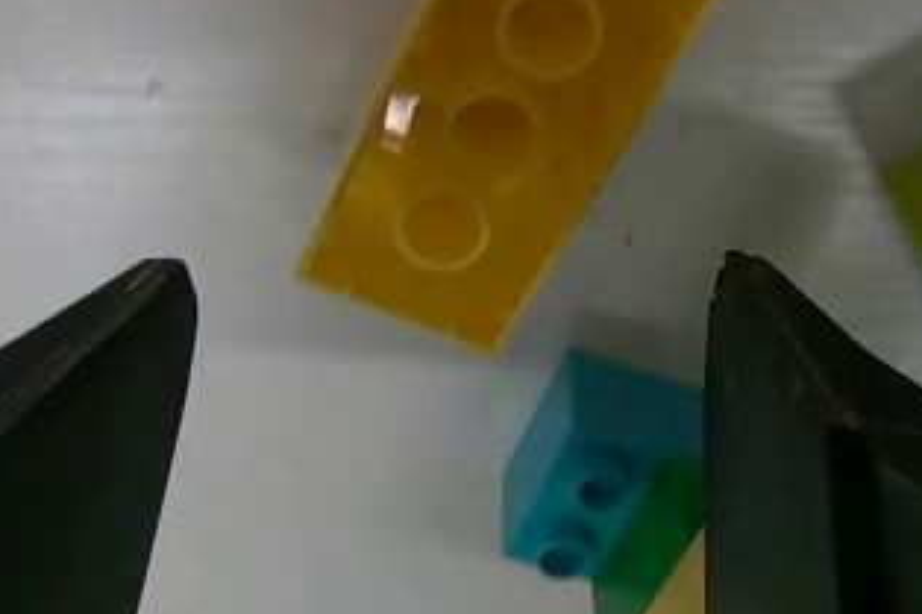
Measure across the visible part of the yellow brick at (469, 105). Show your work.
Actual size ~ 3.1 cm
Endpoints: (393, 68), (607, 173)
Apparent size = sqrt((607 - 393)**2 + (173 - 68)**2) = 238 px
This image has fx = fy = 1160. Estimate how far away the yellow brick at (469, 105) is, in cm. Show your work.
Distance = focal length * actual size / apparent size = 1160 * 3.1 / 238 = 15.1 cm
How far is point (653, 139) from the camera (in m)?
0.17
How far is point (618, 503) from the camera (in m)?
0.18
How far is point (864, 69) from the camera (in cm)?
16.5
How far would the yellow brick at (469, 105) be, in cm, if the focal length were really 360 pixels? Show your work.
Distance = focal length * actual size / apparent size = 360 * 3.1 / 238 = 4.7 cm
